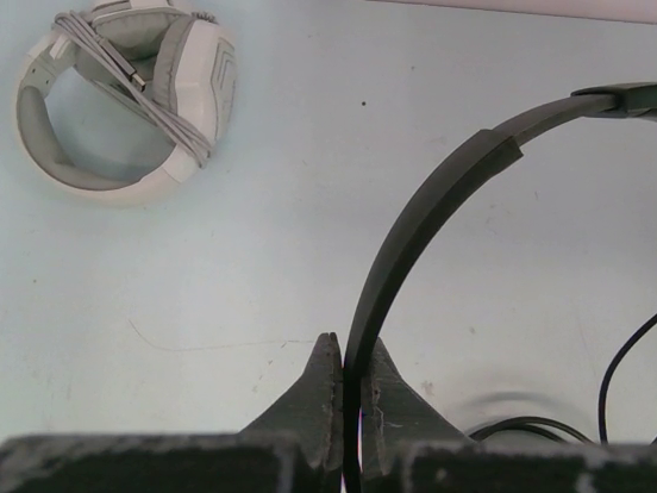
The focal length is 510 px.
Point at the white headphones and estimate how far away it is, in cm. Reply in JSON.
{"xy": [150, 47], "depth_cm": 44.1}
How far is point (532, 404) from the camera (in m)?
0.480
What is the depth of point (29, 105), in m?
0.452
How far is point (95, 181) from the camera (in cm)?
44.6
